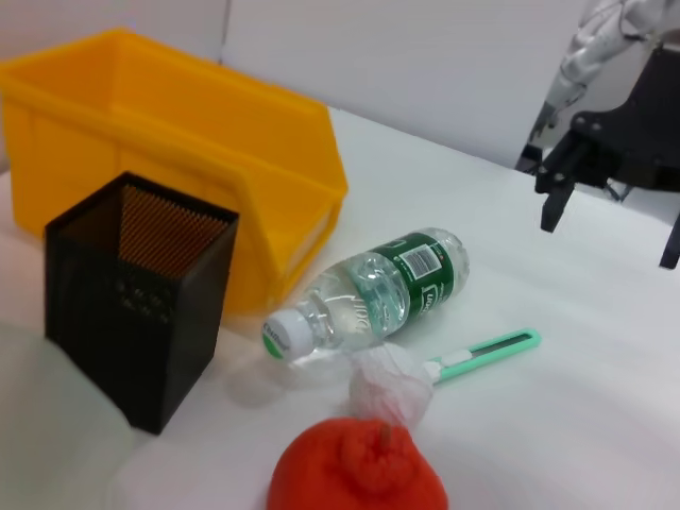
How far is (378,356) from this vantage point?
0.38 metres

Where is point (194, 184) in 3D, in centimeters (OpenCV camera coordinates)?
(-8.4, -4.4, 39.2)

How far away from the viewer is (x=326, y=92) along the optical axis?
0.82 m

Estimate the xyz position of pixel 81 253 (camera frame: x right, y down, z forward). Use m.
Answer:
(-0.117, -0.002, 0.304)

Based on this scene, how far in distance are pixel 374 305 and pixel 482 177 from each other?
0.37 meters

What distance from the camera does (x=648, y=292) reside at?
60.9cm

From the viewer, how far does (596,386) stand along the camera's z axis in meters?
0.48

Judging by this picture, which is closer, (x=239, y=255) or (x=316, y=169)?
(x=239, y=255)

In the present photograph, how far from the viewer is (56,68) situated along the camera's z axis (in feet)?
1.49

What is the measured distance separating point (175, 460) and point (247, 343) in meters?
0.10

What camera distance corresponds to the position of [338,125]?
2.534 ft

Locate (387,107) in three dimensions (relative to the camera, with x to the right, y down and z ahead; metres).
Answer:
(0.067, -0.186, 0.807)

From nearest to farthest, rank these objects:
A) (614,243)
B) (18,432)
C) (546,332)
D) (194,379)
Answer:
(18,432) < (194,379) < (546,332) < (614,243)

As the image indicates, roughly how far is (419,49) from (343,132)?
0.13 m

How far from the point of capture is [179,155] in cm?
38.1

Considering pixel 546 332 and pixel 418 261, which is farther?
pixel 546 332

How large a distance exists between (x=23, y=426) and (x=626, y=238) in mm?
604

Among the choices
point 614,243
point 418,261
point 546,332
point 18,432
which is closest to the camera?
point 18,432

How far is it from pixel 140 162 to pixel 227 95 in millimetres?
126

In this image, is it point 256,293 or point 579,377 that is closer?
point 256,293

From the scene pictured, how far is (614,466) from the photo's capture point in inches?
16.35

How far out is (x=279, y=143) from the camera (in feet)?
1.65

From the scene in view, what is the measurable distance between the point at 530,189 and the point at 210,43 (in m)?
0.42
